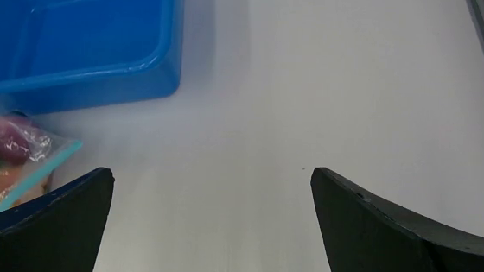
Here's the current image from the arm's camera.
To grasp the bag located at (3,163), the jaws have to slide left.
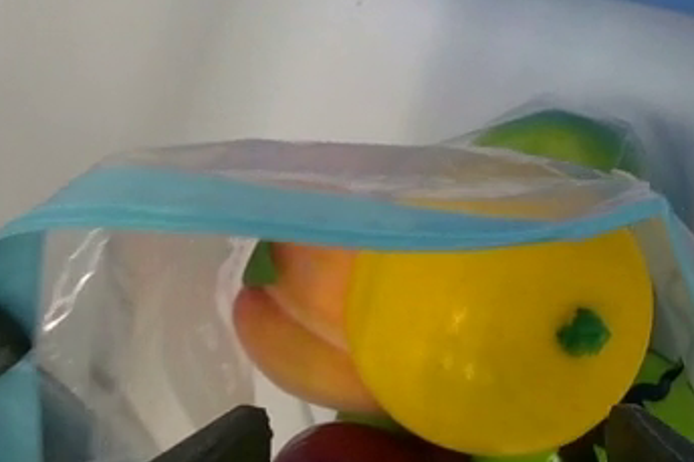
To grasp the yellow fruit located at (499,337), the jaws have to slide right.
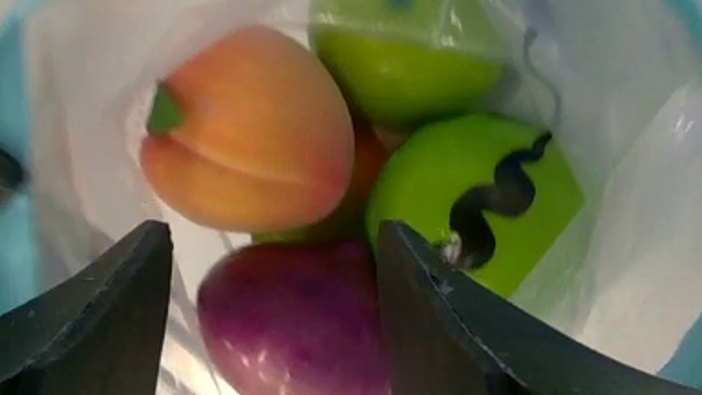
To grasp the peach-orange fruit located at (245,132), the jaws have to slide left.
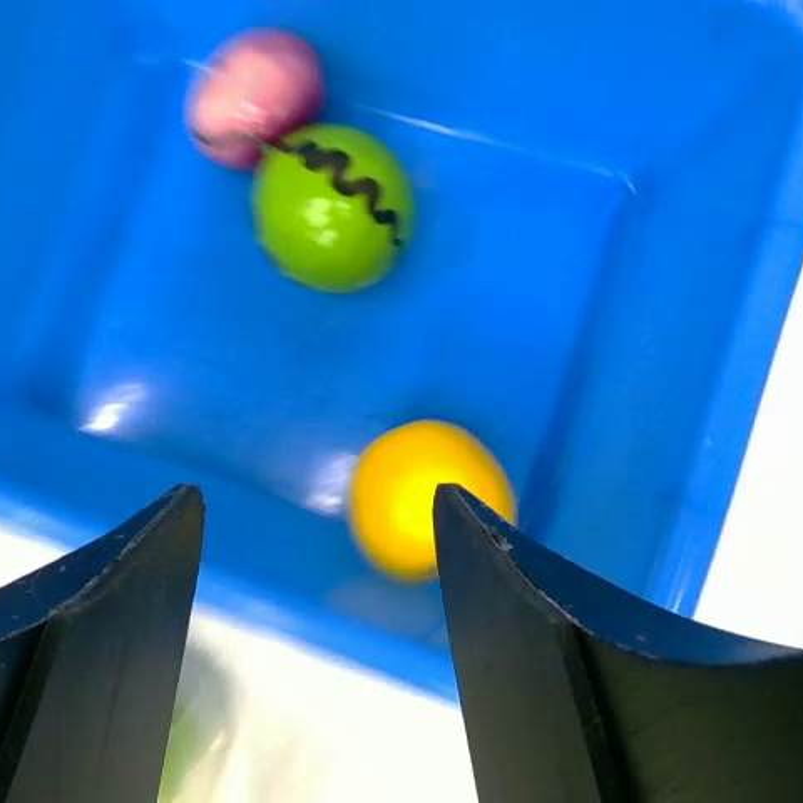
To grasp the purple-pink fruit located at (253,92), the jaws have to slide left.
